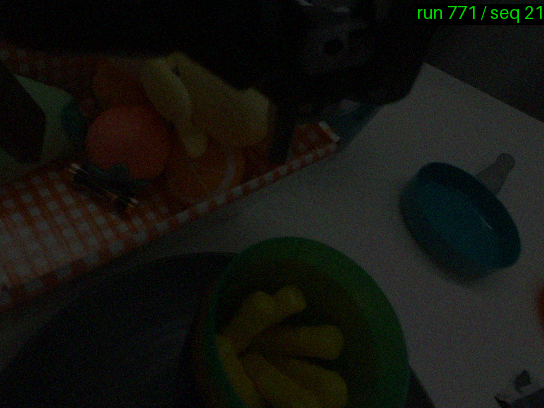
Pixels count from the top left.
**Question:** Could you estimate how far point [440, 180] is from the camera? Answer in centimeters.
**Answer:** about 42.4cm

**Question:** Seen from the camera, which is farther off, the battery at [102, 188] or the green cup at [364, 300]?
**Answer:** the battery

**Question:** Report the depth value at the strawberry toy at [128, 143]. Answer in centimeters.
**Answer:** about 24.2cm

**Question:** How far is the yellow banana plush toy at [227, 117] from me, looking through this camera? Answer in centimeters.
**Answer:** about 23.9cm

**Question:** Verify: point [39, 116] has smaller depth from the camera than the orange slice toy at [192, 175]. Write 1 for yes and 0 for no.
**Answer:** 1

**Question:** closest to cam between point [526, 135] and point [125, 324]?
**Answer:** point [125, 324]

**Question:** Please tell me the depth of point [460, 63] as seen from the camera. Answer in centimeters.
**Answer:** about 96.6cm

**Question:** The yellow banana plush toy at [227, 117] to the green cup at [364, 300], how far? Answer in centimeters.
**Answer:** about 12.7cm

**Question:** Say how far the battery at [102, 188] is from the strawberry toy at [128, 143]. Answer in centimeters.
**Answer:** about 3.7cm

